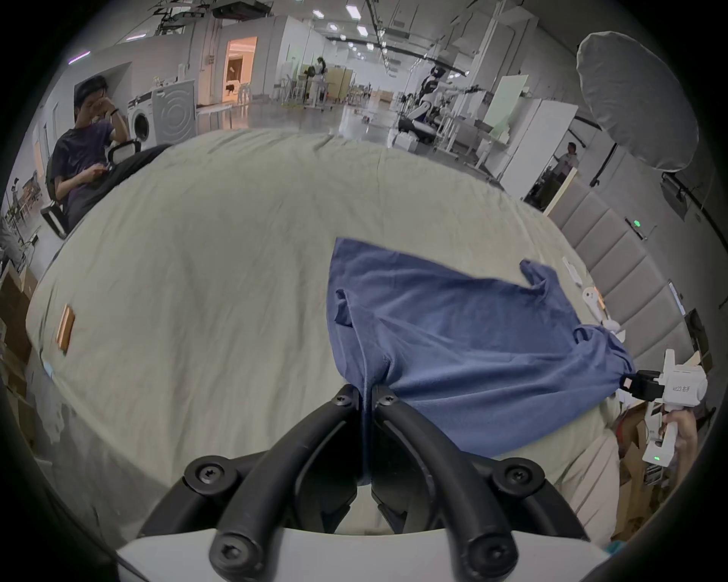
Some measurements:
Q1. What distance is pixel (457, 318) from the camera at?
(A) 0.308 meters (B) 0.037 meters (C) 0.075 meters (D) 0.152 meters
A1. (A)

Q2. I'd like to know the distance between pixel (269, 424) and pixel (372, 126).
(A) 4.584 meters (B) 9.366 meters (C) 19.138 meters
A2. (A)

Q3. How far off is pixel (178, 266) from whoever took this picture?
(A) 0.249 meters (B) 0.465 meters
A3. (A)

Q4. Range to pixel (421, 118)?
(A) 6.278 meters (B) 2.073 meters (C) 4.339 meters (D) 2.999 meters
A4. (D)

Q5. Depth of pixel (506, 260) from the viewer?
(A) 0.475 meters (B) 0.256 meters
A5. (A)

